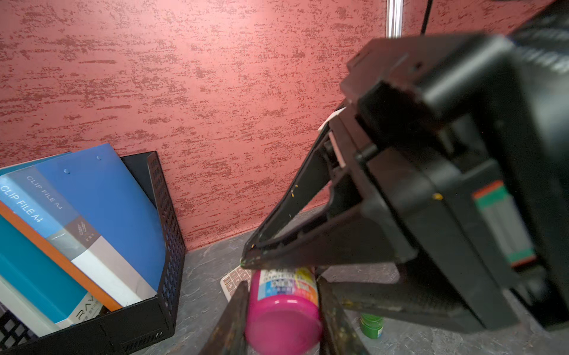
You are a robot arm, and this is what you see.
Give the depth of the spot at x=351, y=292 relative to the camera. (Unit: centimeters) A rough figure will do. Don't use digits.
nine centimetres
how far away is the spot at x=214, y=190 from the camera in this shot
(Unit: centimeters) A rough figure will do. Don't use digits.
fifty-nine centimetres
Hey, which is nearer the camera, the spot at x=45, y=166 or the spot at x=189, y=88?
the spot at x=45, y=166
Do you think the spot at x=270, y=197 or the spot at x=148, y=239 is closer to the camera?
the spot at x=148, y=239
